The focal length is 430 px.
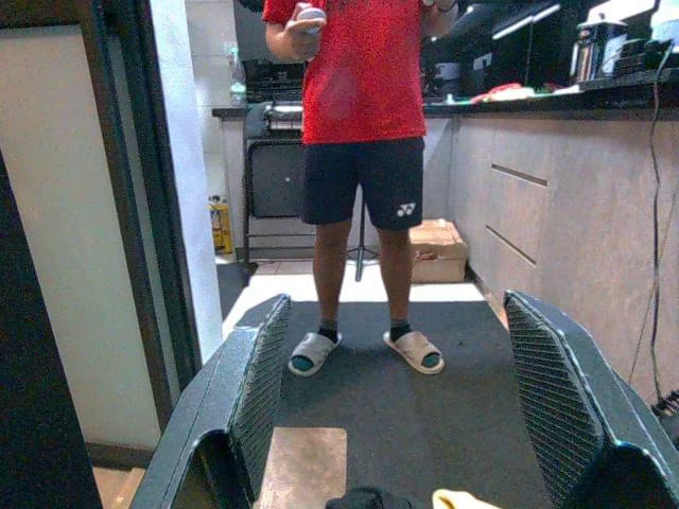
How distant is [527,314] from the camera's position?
0.098 m

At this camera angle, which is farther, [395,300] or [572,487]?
[395,300]

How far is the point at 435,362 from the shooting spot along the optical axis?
1.331m

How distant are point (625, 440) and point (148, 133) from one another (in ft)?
3.120

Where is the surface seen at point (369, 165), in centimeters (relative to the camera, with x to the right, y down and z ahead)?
(7.6, -24.8, 121.2)

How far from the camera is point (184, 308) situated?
39.45 inches

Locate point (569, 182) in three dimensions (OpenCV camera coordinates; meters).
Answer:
(0.604, -0.192, 1.152)

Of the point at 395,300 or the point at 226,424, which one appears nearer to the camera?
the point at 226,424

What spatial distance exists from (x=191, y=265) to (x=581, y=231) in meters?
0.973

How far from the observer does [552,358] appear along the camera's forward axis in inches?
3.34

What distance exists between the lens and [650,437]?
6.5cm

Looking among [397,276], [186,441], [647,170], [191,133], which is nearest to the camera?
[186,441]

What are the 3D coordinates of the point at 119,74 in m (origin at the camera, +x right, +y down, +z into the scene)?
(-0.422, -0.341, 0.817)

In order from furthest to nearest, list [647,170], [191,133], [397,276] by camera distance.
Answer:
1. [397,276]
2. [191,133]
3. [647,170]

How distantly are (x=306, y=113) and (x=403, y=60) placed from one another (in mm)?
300

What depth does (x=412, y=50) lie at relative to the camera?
1.147 meters

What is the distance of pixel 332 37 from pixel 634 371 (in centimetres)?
104.4

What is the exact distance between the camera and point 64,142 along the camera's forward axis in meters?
0.793

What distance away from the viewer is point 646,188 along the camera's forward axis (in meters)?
0.856

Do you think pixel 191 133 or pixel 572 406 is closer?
pixel 572 406

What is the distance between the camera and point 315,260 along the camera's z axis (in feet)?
4.455

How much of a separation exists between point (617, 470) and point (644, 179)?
99.2cm

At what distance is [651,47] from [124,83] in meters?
0.996
